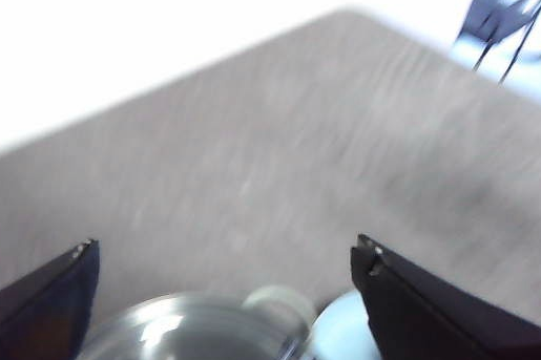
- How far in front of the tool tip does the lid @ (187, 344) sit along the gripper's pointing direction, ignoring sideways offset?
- 20.2 centimetres.
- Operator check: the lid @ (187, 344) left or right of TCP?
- Left.
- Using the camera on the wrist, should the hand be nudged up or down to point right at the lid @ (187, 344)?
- Down.
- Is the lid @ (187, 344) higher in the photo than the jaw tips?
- No.
